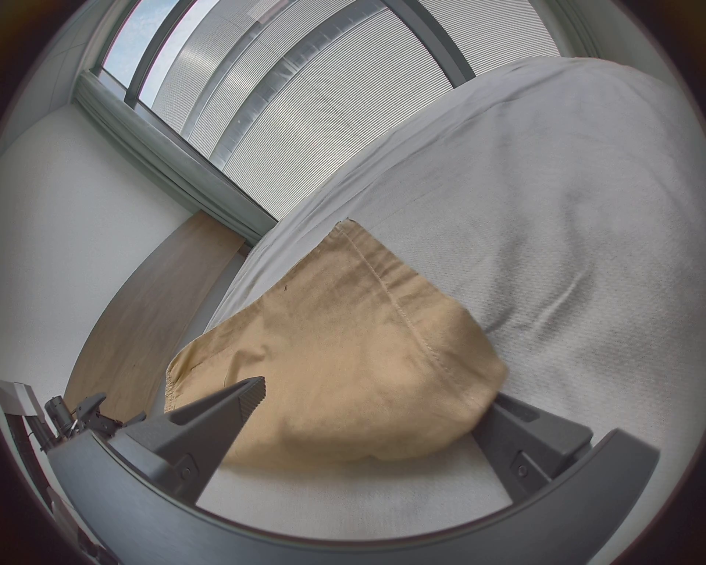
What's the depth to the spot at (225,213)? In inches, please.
41.2 inches or so.
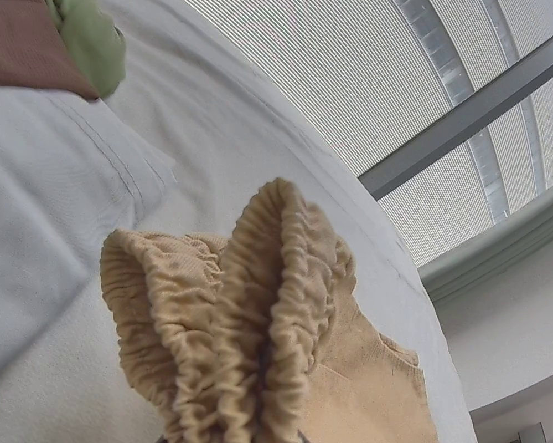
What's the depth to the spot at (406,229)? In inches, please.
64.6 inches or so.
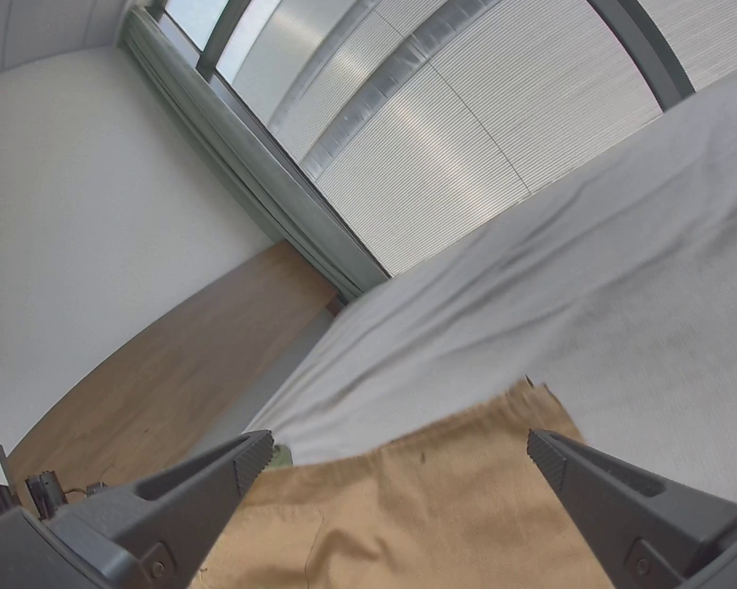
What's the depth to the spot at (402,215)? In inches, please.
45.5 inches or so.
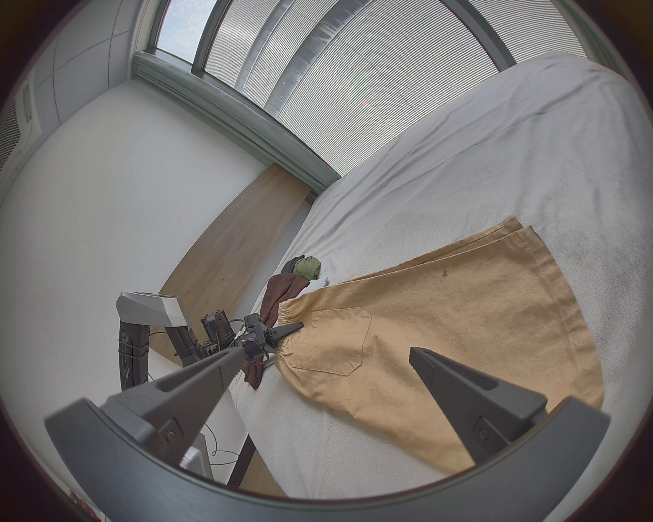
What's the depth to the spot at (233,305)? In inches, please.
34.6 inches or so.
